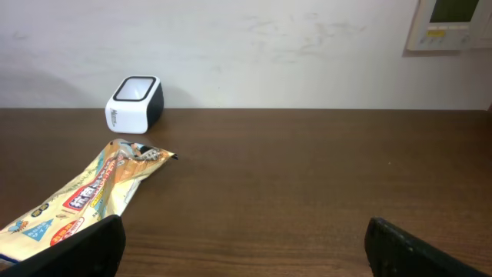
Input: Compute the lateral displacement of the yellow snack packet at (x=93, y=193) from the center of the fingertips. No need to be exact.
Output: left 19 cm
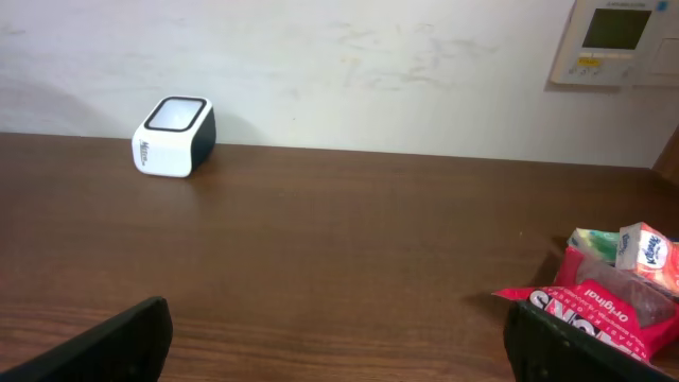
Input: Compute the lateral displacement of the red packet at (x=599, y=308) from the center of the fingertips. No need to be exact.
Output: right 20 cm
